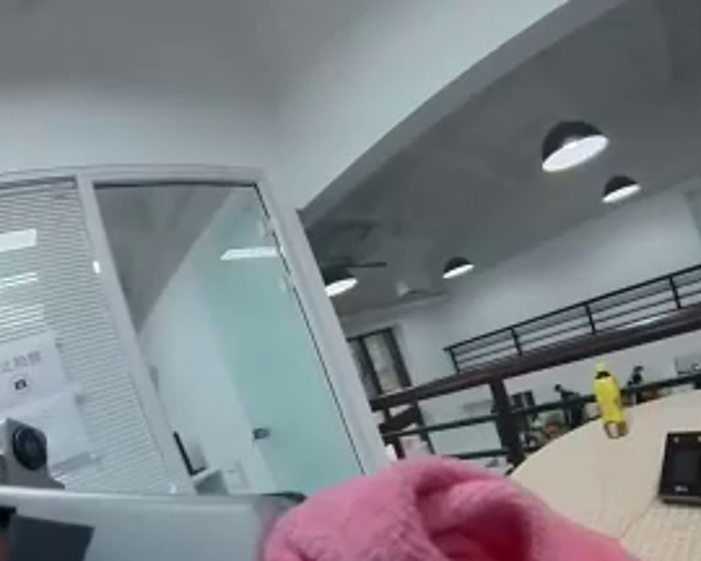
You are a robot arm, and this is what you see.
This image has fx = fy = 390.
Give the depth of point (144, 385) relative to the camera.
146.7 centimetres.
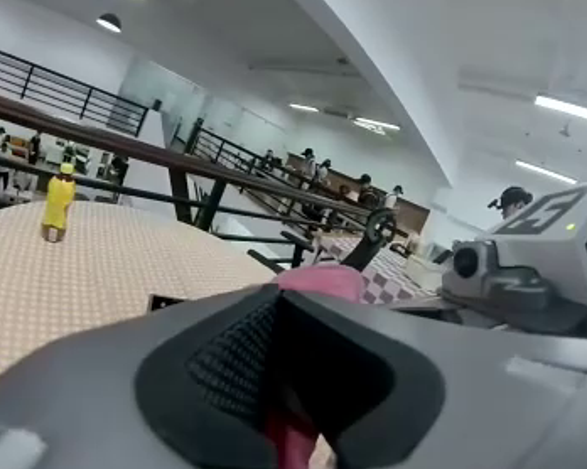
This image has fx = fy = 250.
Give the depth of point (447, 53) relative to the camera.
292.9 centimetres.
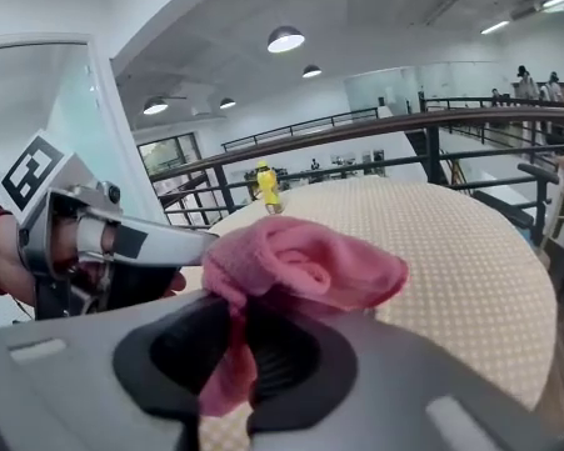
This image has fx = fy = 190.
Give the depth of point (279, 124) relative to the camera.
663.2 centimetres.
